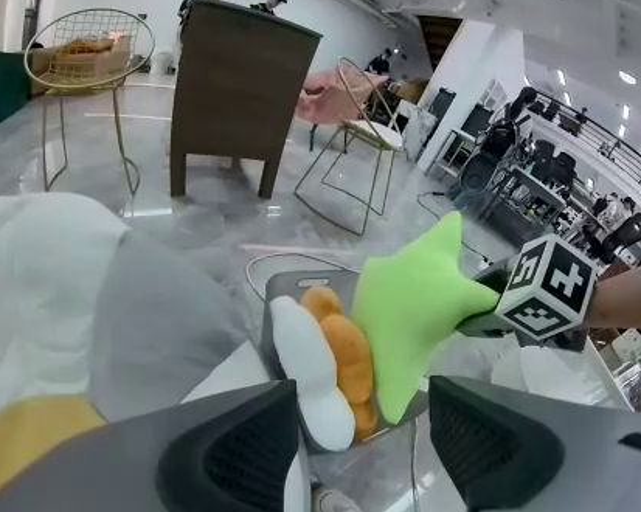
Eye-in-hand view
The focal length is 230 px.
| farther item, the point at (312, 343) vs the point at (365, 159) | the point at (365, 159) |
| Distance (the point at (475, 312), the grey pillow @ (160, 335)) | 18 inches |
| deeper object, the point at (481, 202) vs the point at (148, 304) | the point at (481, 202) |
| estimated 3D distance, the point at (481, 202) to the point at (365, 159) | 62 inches |
